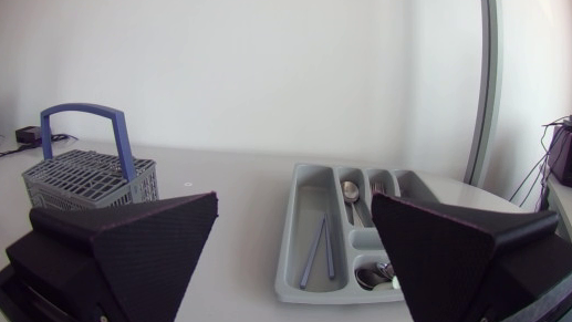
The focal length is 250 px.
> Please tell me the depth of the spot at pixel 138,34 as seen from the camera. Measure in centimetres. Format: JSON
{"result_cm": 70.5}
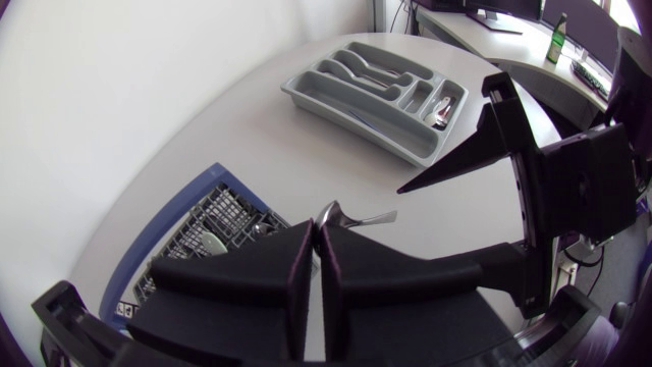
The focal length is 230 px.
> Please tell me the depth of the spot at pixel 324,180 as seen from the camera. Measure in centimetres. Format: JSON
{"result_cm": 40.4}
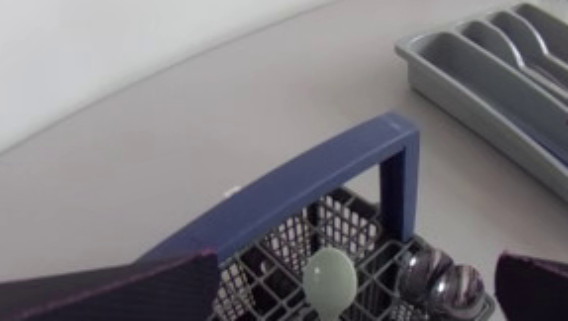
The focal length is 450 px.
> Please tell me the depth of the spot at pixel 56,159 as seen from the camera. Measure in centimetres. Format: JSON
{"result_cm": 50.8}
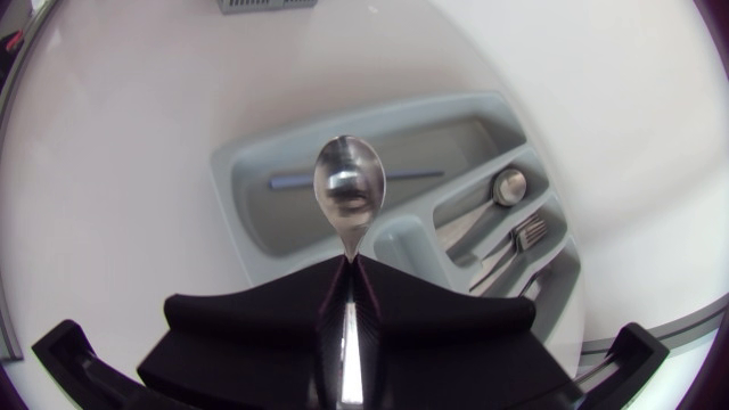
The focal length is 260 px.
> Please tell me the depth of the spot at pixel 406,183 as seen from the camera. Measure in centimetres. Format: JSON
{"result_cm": 24.2}
